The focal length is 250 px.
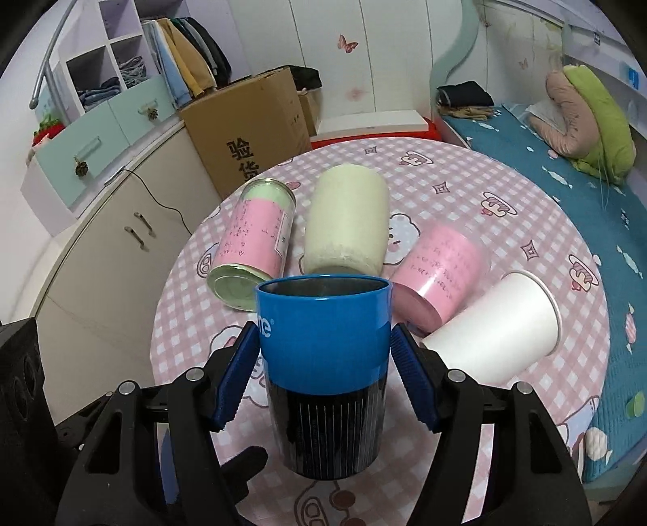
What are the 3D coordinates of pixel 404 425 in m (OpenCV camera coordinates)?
(0.058, 0.116, 0.145)

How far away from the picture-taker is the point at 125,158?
68.2cm

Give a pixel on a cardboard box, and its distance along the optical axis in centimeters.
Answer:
[251,130], 87.9 centimeters

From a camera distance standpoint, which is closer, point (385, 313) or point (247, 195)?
point (385, 313)

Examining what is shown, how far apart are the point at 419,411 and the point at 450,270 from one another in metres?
0.11

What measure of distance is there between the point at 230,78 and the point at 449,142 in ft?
4.48

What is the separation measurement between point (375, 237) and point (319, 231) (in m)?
0.04

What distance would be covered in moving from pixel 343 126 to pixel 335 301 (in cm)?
144.1

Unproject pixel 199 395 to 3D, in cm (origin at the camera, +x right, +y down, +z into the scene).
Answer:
(-4.0, 4.3, 6.6)

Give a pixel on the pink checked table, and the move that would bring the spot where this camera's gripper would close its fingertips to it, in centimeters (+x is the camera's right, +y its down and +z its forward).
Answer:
(506,211), offset (23.0, -10.2, 11.9)

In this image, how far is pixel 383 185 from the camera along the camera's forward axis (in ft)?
0.74

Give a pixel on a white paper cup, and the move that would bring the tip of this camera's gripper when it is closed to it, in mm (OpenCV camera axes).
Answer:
(497,328), offset (103, 2, -11)

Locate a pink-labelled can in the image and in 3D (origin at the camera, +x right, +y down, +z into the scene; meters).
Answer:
(255, 239), at (-0.058, -0.021, 0.209)

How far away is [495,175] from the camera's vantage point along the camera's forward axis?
0.966ft

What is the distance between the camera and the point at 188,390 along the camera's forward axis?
6.4 cm

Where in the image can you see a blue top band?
(328,372)

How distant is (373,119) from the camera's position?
1290mm

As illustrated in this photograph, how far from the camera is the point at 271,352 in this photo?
0.10 metres

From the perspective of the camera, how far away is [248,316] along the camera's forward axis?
0.23 metres

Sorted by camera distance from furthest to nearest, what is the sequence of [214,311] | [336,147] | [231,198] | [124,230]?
1. [124,230]
2. [336,147]
3. [231,198]
4. [214,311]

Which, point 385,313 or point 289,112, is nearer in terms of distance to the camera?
point 385,313

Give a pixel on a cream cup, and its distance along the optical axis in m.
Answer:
[348,219], 0.192 m

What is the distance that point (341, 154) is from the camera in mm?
404
